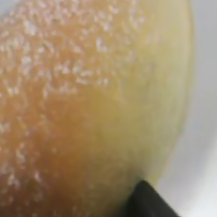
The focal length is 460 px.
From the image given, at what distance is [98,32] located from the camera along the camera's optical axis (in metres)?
0.104

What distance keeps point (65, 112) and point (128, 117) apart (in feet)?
0.051

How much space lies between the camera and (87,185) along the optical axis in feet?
0.322

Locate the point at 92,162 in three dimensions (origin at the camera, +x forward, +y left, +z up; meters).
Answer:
(0.098, 0.003, -0.012)

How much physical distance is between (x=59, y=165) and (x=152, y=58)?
3.4cm

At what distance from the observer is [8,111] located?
96 millimetres

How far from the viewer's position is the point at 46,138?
0.310 feet

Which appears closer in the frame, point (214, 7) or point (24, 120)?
point (24, 120)

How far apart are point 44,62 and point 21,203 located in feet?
0.100

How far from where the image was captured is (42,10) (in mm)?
105

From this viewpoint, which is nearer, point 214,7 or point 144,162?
point 144,162

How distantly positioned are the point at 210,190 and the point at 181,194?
0.012 metres

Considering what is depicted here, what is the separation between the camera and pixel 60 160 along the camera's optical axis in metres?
0.095

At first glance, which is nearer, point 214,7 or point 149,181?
point 149,181

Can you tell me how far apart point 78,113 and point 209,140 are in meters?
0.098

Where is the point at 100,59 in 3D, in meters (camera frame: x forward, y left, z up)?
(0.101, 0.002, 0.011)

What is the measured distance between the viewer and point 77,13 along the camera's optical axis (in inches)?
4.13

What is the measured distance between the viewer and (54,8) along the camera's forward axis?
105 mm

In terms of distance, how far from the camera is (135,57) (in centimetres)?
10.6

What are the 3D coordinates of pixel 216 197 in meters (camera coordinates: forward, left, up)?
(0.183, -0.041, -0.034)
